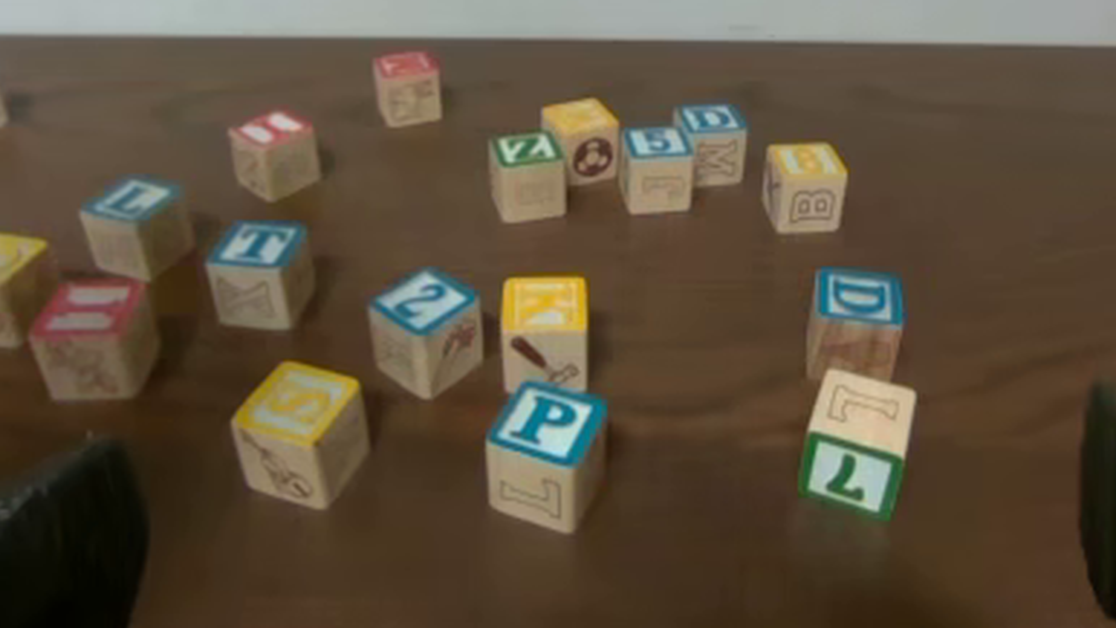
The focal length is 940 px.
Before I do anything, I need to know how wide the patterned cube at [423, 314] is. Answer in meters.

about 0.043 meters

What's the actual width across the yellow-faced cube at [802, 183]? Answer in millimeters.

about 35 millimeters

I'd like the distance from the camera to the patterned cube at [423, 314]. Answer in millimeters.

about 334 millimeters

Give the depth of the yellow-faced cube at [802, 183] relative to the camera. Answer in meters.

about 0.426 meters

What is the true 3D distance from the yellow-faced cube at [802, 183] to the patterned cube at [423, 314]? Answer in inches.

about 7.3 inches

